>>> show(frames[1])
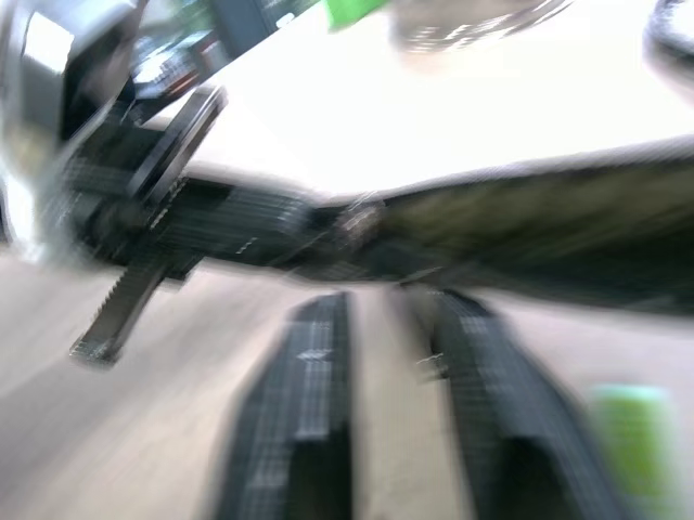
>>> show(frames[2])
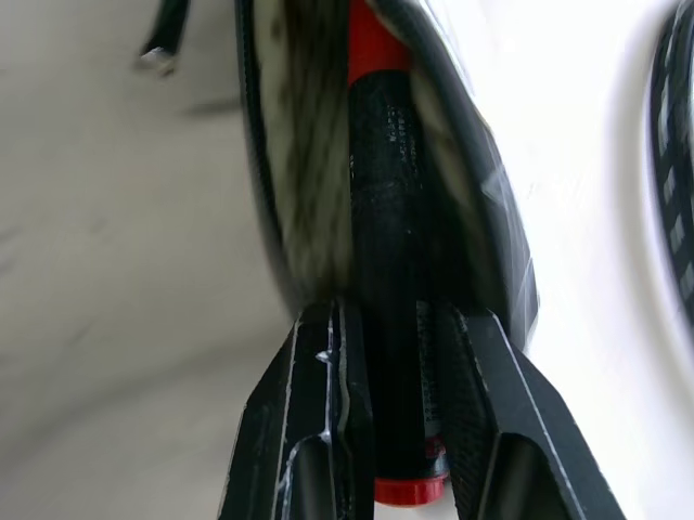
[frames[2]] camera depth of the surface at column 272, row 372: 6.8 centimeters
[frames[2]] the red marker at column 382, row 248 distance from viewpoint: 9.0 centimeters
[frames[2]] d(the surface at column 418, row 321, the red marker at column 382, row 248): 1.7 centimeters
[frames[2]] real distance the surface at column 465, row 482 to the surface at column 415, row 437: 1.6 centimeters
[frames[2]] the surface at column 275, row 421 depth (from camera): 6.0 centimeters
